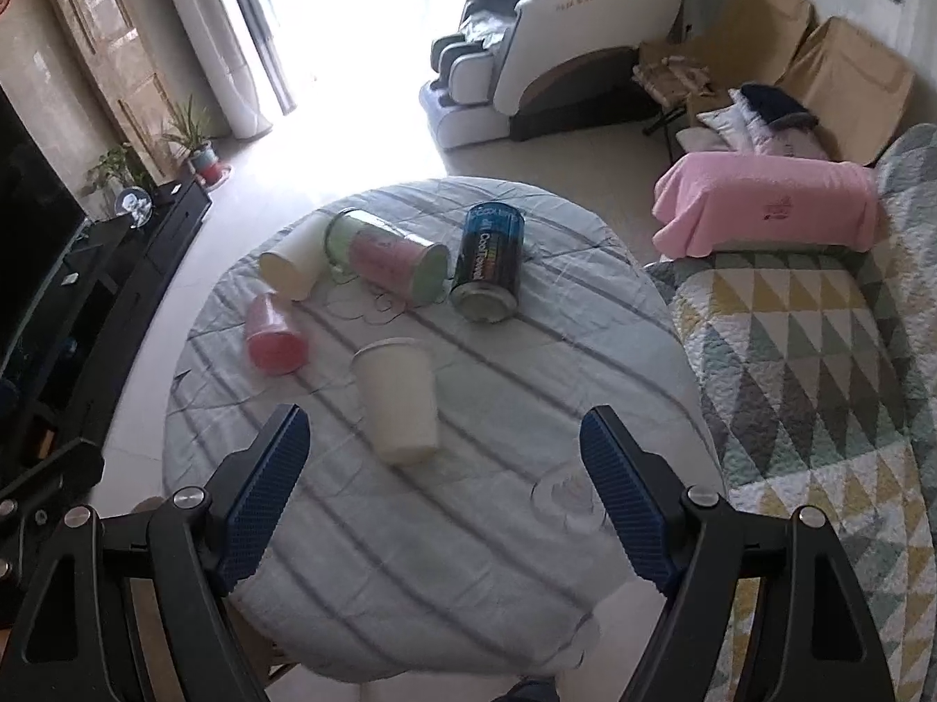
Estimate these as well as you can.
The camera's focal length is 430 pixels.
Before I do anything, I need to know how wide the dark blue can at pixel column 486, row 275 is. 6.0 centimeters
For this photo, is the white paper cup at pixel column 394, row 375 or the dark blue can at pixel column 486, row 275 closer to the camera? The white paper cup
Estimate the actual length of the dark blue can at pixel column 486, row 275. 12.4 centimeters
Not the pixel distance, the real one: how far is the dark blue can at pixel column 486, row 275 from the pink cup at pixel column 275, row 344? 21.4 centimeters
